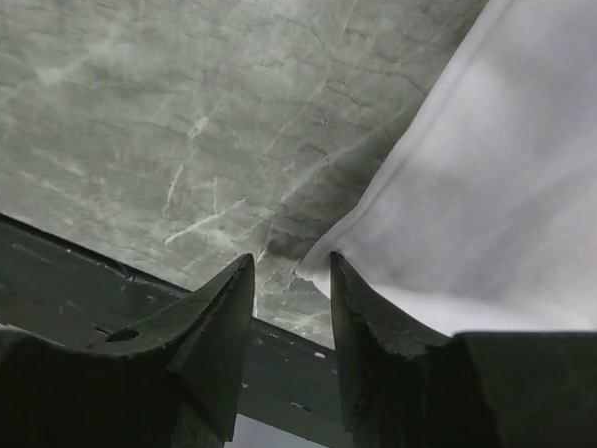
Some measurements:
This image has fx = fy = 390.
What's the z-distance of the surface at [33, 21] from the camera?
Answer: about 12 cm
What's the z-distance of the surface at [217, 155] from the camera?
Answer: about 13 cm
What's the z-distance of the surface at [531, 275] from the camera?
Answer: about 13 cm
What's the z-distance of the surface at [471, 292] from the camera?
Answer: about 14 cm
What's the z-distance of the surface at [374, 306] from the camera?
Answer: about 9 cm
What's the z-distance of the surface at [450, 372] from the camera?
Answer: about 4 cm
